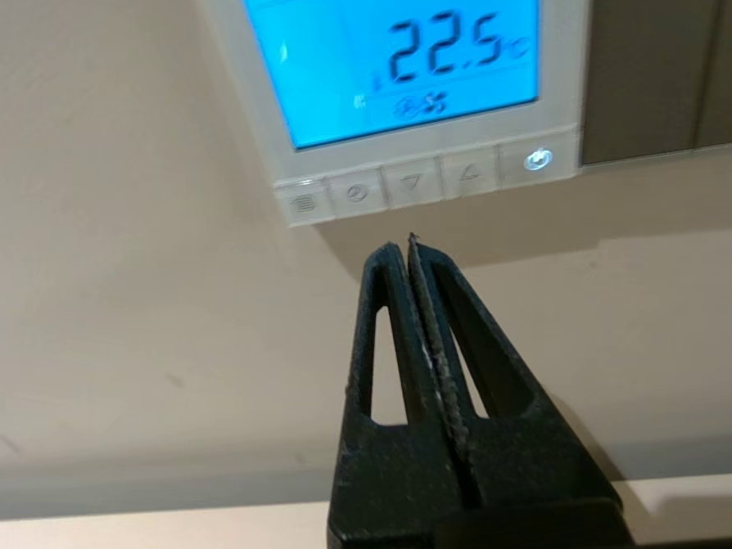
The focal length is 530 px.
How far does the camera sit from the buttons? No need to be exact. approx. 6 in
